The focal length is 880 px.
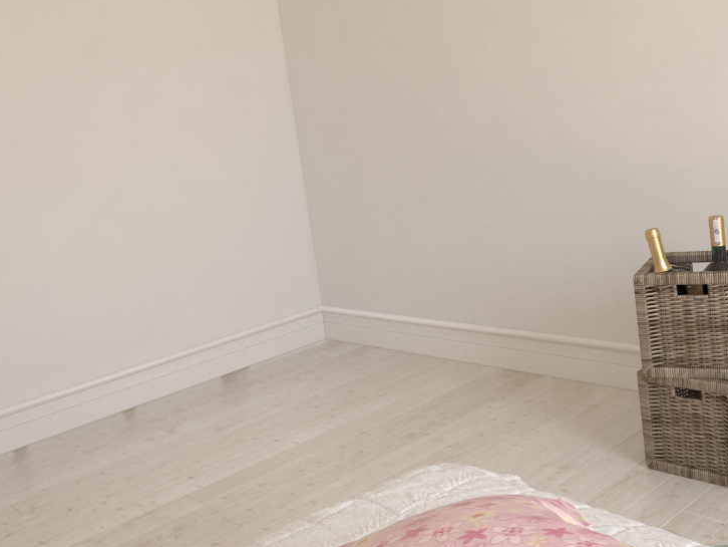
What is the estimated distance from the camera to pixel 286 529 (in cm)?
121

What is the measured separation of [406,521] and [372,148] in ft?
9.46

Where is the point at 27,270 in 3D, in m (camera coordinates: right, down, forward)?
(-1.22, -0.01, 3.27)

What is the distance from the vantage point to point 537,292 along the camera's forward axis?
10.4 feet

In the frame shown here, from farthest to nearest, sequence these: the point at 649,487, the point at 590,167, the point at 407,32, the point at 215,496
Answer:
the point at 407,32 > the point at 590,167 > the point at 215,496 > the point at 649,487

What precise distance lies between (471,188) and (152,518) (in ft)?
5.23

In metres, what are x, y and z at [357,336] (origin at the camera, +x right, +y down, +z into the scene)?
(-0.03, 0.28, 3.99)

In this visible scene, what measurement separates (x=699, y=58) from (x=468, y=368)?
1.46m

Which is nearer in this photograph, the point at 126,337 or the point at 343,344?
the point at 126,337

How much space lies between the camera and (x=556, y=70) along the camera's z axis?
289 cm

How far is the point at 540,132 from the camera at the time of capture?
2993 mm

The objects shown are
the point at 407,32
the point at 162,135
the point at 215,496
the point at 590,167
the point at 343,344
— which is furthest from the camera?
the point at 343,344

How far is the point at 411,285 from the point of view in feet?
12.0

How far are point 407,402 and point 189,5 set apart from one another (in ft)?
6.08

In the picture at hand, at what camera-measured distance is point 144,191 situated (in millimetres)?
3549

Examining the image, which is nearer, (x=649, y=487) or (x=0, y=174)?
(x=649, y=487)

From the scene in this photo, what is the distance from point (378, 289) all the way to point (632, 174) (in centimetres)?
138

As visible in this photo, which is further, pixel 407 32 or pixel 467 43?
pixel 407 32

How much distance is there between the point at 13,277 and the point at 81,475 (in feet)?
2.59

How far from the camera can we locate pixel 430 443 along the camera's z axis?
2.76 meters

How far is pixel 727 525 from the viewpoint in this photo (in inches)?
79.9

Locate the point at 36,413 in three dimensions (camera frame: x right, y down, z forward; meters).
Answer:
(-1.19, 0.50, 3.32)

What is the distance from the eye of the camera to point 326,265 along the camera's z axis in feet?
13.4
